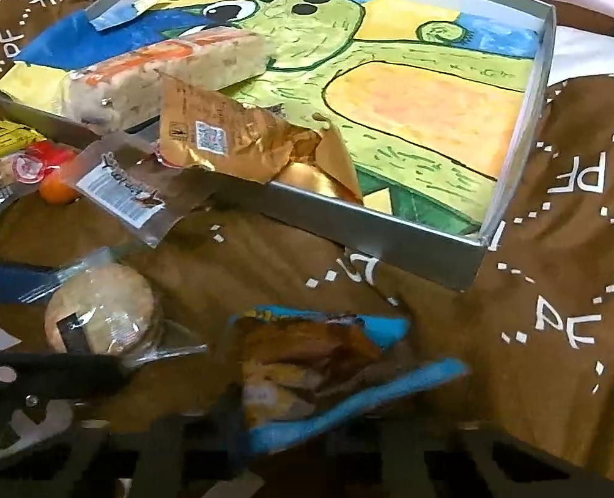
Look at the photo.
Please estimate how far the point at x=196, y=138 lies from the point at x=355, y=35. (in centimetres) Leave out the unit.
19.8
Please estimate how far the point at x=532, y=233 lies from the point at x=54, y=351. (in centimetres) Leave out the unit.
23.0
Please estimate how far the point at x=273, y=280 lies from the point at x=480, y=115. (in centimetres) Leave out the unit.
15.5
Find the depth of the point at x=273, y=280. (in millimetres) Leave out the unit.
202
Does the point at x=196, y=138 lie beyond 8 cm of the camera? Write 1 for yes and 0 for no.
1
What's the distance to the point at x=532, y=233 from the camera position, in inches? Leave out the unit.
8.5
